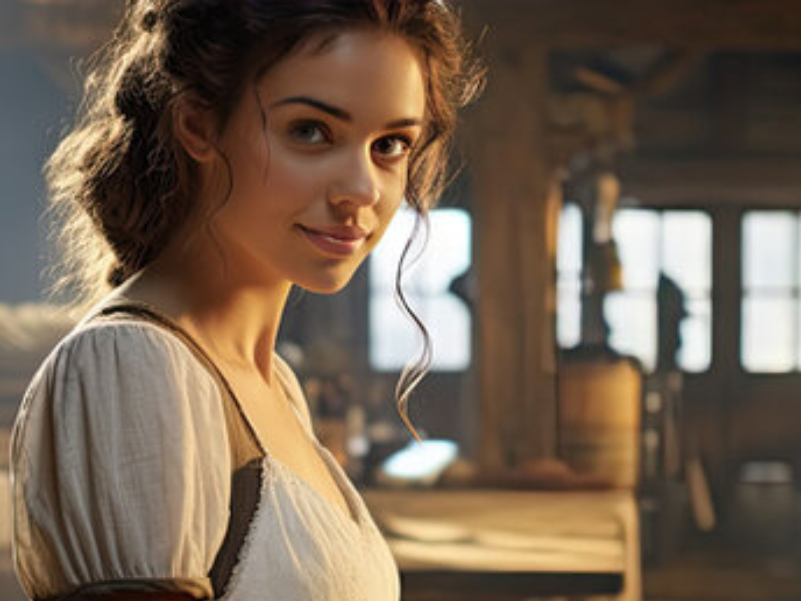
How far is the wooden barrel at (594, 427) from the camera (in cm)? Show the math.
Edge pixels: (603, 348), (601, 483)
True size ≈ 38.0 cm
Size in the image = √((603 − 601)² + (483 − 348)²) = 135 px
Focal length ≈ 1890 px
Depth = focal length × true size / size in the image = 1890 × 38.0 / 135 = 532.0 cm
